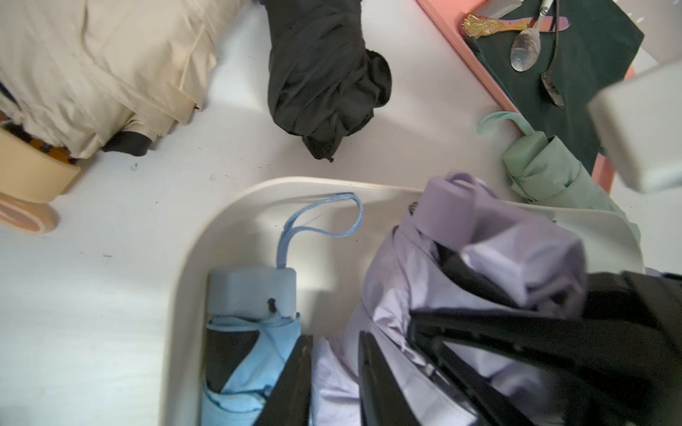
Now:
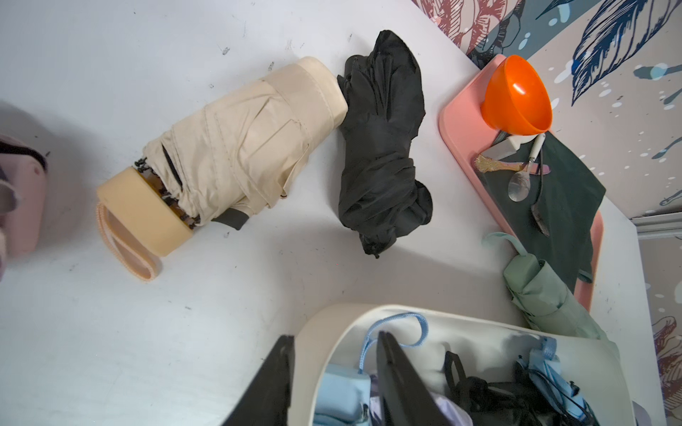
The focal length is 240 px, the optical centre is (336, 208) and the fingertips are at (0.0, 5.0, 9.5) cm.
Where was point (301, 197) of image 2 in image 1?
[226, 107]
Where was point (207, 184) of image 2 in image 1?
[56, 96]
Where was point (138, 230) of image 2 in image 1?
out of view
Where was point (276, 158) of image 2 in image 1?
[150, 45]
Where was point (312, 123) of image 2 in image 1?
out of view
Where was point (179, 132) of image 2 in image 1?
out of view
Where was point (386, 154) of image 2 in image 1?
[310, 12]
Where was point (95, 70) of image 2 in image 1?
out of view
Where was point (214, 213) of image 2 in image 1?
[93, 138]
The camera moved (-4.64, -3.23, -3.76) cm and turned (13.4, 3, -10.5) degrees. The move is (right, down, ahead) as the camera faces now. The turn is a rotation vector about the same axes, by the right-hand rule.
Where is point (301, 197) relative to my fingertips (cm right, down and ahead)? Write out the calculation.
In image 1: (226, 107)
Lens distortion: small
With the camera's turn undone = (226, 107) rotated by (-13.4, -3, 10.5) degrees = (234, 148)
Parallax in x = 234 − 301 = -67 px
Pixels from centre = 234 − 336 = -102 px
Depth = (focal length × move right − pixels from centre × move ahead) / parallax = (240 × (-4.64) − (-102) × (-3.76)) / (-67) = (-1113.6 − 383.52) / (-67) = -1497.12 / (-67) = 22.3 cm
Right of the camera = (x − centre x) × depth / focal length = (301 − 336) × 22.3 / 240 = -3.3 cm
Down from the camera = (y − centre y) × depth / focal length = (197 − 208) × 22.3 / 240 = -1.0 cm
From the fingertips = (right, down, depth) − fingertips = (-3.3, -1.0, 22.3) − (0.0, 5.0, 9.5) = (-3.3, -6.0, 12.8) cm
Between the fingers? no
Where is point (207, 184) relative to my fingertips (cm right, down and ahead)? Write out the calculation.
In image 1: (56, 96)
Lens distortion: small
With the camera's turn undone = (56, 96) rotated by (-13.4, -3, 10.5) degrees = (75, 107)
Parallax in x = 75 − 207 = -132 px
Pixels from centre = 75 − 336 = -261 px
Depth = (focal length × move right − pixels from centre × move ahead) / parallax = (240 × (-4.64) − (-261) × (-3.76)) / (-132) = (-1113.6 − 981.36) / (-132) = -2094.96 / (-132) = 15.9 cm
Right of the camera ≈ -8.6 cm
Down from the camera ≈ -1.4 cm
From the fingertips = (right, down, depth) − fingertips = (-8.6, -1.4, 15.9) − (0.0, 5.0, 9.5) = (-8.6, -6.4, 6.4) cm
Between the fingers? no
